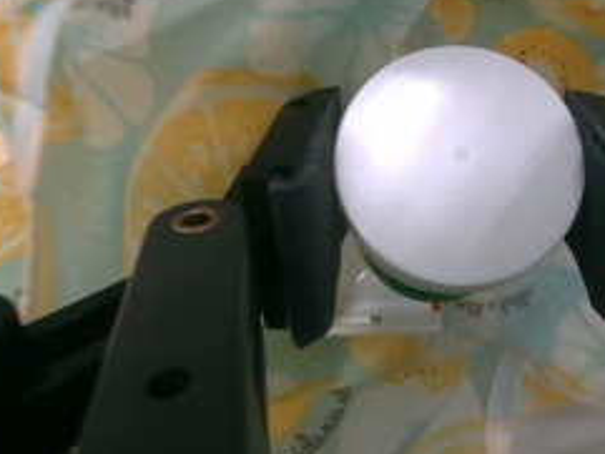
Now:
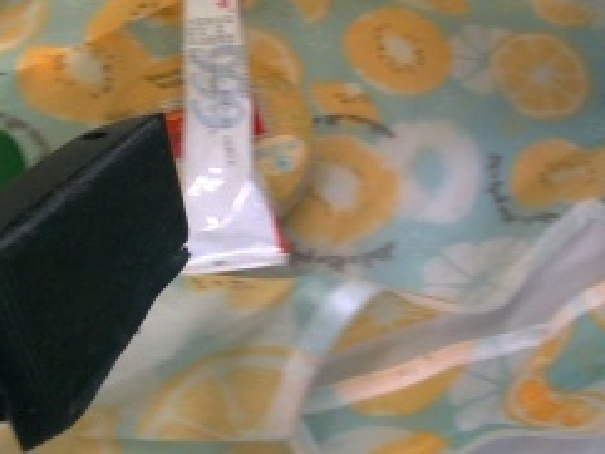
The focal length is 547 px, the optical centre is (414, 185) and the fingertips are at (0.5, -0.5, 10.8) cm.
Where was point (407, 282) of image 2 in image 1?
[543, 335]
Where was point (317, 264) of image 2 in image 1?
[458, 307]
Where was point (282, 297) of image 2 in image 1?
[459, 379]
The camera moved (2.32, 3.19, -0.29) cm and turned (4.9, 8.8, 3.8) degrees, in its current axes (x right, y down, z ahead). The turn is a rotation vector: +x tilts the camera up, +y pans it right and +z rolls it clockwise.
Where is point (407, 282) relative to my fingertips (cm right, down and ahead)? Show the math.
In image 1: (543, 335)
Lens distortion: small
Without the rotation = (543, 335) rotated by (-4.9, -8.8, -3.8) degrees = (470, 376)
Shift in y = 376 - 282 = 94 px
Pixels from centre = 376 - 185 = 191 px
Depth = (focal length * move down - pixels from centre * move ahead) / shift = (547 * 3.19 - 191 * (-0.29)) / 94 = (1744.93 - (-55.39)) / 94 = 1800.32 / 94 = 19.2 cm
Right of the camera = (x - centre x) * depth / focal length = (407 - 414) * 19.2 / 547 = -0.2 cm
Down from the camera = (y - centre y) * depth / focal length = (282 - 185) * 19.2 / 547 = 3.4 cm
Offset = (right, down, depth) - fingertips = (-0.2, 3.4, 19.2) - (0.5, -0.5, 10.8) = (-0.7, 3.9, 8.4) cm
Between the fingers? no
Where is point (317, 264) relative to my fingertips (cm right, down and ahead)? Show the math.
In image 1: (458, 307)
Lens distortion: small
Without the rotation = (458, 307) rotated by (-4.9, -8.8, -3.8) degrees = (384, 357)
Shift in y = 357 - 264 = 93 px
Pixels from centre = 357 - 185 = 172 px
Depth = (focal length * move down - pixels from centre * move ahead) / shift = (547 * 3.19 - 172 * (-0.29)) / 93 = (1744.93 - (-49.88)) / 93 = 1794.81 / 93 = 19.3 cm
Right of the camera = (x - centre x) * depth / focal length = (317 - 414) * 19.3 / 547 = -3.4 cm
Down from the camera = (y - centre y) * depth / focal length = (264 - 185) * 19.3 / 547 = 2.8 cm
Offset = (right, down, depth) - fingertips = (-3.4, 2.8, 19.3) - (0.5, -0.5, 10.8) = (-3.9, 3.3, 8.5) cm
Between the fingers? no
